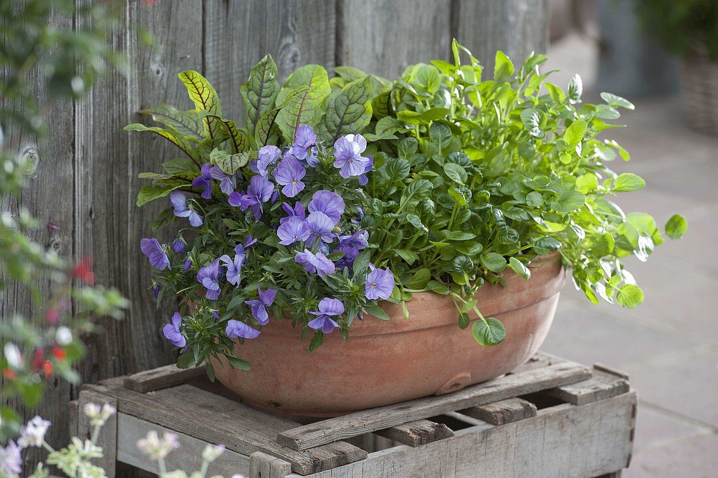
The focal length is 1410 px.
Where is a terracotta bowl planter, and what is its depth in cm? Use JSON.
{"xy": [395, 352], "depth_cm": 133.3}
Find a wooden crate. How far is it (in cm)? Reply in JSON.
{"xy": [390, 435], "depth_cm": 133.9}
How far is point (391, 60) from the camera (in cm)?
169.2
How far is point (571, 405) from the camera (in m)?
1.452
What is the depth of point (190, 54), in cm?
150.1
